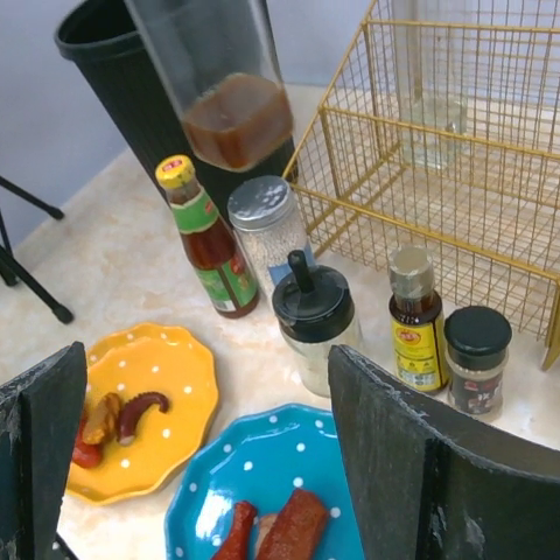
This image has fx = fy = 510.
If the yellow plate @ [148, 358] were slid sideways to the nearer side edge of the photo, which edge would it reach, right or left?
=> left
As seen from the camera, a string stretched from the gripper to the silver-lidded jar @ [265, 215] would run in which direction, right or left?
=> right
